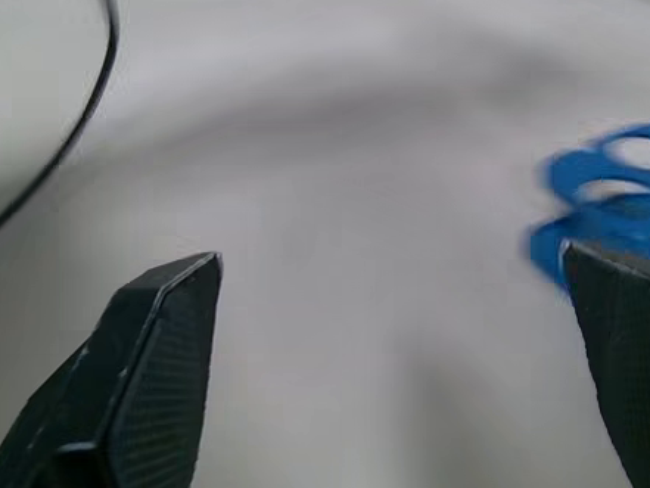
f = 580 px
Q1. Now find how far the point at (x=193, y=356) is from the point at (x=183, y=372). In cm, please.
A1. Straight line: 0.5 cm.

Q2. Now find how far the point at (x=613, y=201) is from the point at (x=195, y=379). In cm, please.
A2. Straight line: 19.5 cm.

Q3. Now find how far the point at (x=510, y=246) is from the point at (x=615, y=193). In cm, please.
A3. Straight line: 4.8 cm.

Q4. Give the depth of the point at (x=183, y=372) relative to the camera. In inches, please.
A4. Its depth is about 3.1 in.

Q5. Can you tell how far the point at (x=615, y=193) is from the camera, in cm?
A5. Depth: 22.8 cm.

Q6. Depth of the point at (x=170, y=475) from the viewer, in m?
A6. Roughly 0.072 m from the viewpoint.

